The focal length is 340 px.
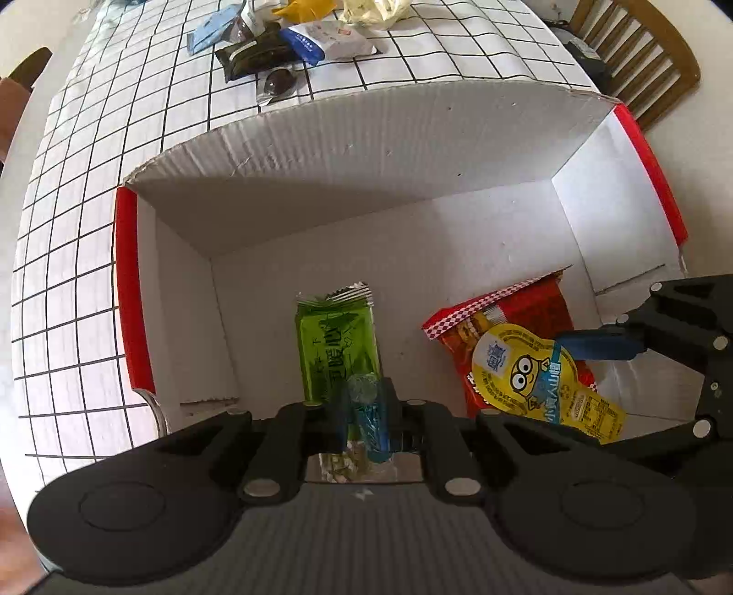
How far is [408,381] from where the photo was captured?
0.689 ft

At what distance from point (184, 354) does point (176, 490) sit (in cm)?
10.2

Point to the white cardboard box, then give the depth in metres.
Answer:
(366, 151), 0.164 metres

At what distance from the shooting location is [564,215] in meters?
0.234

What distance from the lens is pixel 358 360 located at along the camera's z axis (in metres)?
0.191

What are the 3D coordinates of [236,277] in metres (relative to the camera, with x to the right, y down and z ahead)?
(-0.085, -0.019, 0.219)

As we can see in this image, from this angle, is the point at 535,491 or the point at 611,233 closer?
the point at 535,491

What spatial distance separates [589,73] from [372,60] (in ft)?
2.664

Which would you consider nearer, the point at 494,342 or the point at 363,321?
the point at 494,342

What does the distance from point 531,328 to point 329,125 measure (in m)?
0.150

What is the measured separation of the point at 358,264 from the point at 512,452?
171 millimetres

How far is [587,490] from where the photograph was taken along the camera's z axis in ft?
0.163

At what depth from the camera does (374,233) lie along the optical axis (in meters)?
0.226

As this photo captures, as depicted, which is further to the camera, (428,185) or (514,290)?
(428,185)

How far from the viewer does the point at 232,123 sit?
12.2 cm

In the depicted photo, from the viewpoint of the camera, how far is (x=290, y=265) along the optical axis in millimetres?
221

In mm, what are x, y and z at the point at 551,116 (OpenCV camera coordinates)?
(108, -109, 155)

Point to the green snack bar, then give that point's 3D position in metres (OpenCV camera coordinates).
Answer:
[336, 347], at (-0.015, 0.024, 0.193)

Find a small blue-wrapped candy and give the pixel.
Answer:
(369, 417)

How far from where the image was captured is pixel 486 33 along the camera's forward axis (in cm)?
27.8
